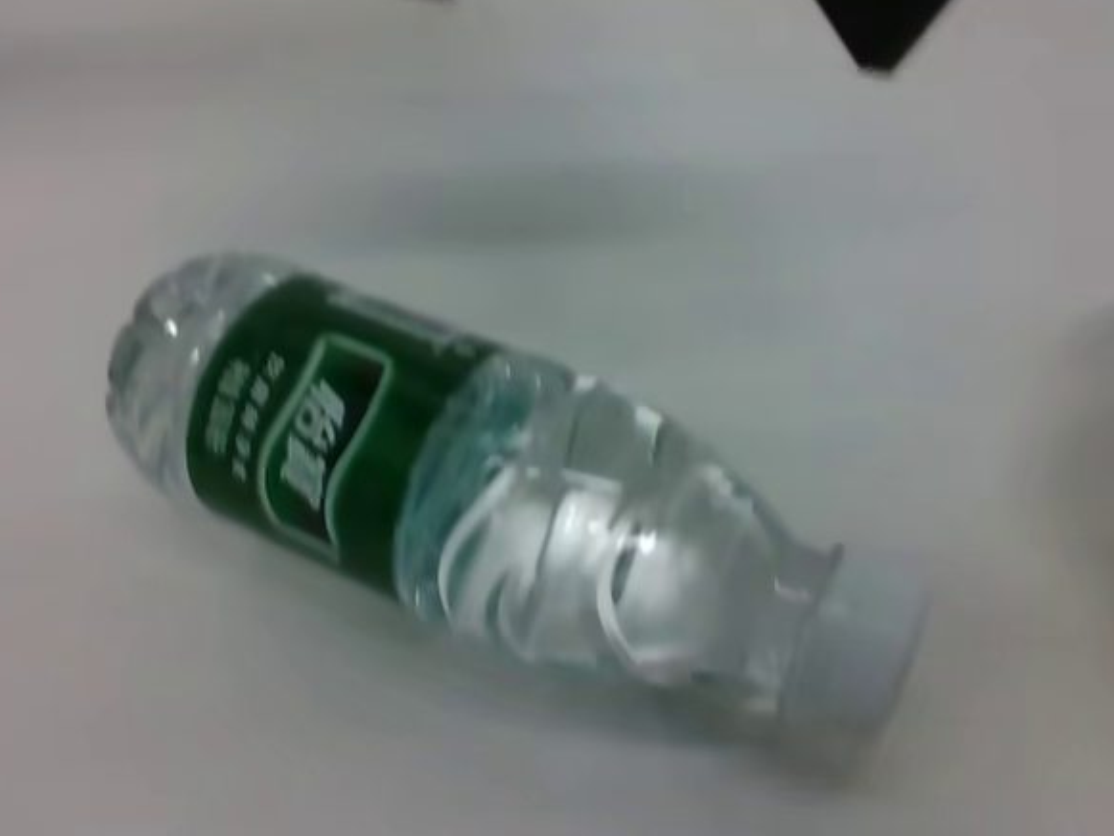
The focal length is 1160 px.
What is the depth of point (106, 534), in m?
0.28
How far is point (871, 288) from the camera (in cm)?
35.6
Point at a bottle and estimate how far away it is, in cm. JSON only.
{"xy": [510, 489], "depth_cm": 22.3}
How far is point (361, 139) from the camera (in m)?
0.42
